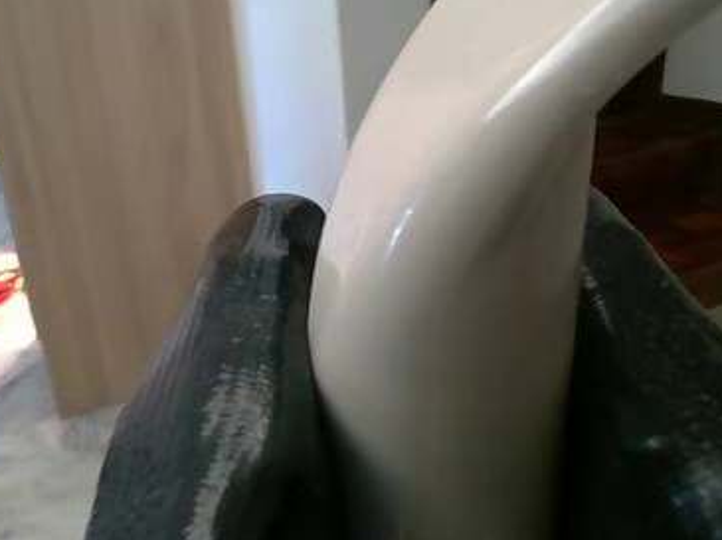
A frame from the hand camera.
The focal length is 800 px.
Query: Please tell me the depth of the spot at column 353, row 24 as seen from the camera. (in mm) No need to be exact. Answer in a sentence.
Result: The depth of the spot at column 353, row 24 is 991 mm.
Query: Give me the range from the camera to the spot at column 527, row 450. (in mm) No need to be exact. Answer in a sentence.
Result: The depth of the spot at column 527, row 450 is 64 mm.
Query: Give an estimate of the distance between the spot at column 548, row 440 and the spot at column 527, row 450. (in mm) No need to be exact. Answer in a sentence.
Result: From the spot at column 548, row 440 to the spot at column 527, row 450 it is 2 mm.
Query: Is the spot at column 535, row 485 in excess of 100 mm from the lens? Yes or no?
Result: no
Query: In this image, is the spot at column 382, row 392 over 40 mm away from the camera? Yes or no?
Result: yes
